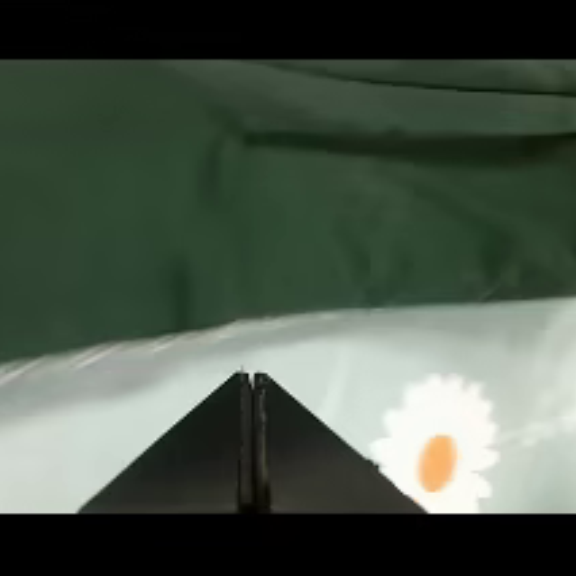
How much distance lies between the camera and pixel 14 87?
26.3 cm

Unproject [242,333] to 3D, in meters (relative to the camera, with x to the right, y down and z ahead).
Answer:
(-0.024, 0.024, 0.332)

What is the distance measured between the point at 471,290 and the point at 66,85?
0.932ft

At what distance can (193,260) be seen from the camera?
1.033 feet

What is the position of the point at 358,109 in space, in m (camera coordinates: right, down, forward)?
(0.040, -0.102, 0.373)

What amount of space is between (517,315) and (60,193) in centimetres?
32.7

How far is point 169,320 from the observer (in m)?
0.308

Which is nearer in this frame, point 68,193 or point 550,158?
point 68,193

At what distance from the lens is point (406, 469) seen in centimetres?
40.6

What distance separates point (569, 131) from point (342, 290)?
0.248 metres

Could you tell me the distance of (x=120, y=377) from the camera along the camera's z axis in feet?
0.966

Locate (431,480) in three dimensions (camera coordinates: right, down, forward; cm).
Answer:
(9.2, 12.4, 42.0)

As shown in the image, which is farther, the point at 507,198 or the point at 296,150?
the point at 507,198

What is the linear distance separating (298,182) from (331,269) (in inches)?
2.04

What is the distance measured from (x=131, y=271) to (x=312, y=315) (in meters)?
0.108

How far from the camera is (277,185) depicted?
1.123ft

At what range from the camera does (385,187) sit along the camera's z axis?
1.271 ft

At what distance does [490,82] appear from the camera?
43.9 centimetres

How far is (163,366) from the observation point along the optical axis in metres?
0.307

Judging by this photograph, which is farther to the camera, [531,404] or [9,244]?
[531,404]

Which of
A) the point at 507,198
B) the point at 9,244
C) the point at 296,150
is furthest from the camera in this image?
the point at 507,198

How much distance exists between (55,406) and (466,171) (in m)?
0.294

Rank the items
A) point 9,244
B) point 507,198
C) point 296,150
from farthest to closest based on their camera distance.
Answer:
point 507,198, point 296,150, point 9,244
